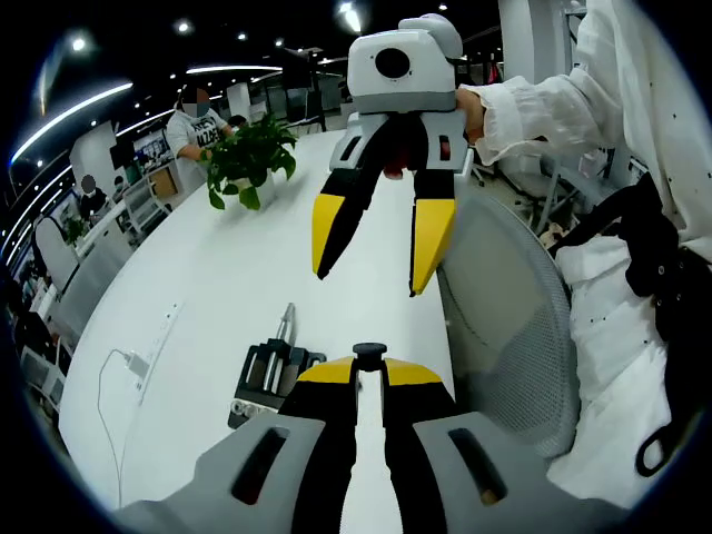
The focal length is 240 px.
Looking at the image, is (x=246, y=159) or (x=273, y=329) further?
(x=246, y=159)

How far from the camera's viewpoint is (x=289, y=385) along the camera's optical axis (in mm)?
276

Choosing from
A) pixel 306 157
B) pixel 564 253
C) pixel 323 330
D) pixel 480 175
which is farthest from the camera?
pixel 480 175

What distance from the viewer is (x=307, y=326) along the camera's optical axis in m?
0.38

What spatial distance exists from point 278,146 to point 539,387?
820 mm

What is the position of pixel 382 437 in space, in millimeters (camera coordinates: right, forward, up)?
(22, 235, -228)

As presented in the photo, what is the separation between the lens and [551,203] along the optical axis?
4.125 feet

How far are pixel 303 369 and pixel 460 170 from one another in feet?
1.04

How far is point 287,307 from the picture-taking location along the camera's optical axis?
0.39m

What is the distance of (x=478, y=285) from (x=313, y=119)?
6.390 ft

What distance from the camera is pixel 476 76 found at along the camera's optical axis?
2.98m

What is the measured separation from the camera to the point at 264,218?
0.68m

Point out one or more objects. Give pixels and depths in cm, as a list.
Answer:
- office chair (523, 334): 24.2 cm

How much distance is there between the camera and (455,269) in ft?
1.35

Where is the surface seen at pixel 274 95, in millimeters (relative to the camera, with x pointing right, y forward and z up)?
(-2189, 4345, 3955)

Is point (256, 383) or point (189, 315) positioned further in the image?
point (189, 315)

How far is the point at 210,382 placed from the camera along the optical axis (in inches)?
11.71

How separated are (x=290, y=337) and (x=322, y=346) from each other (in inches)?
2.35
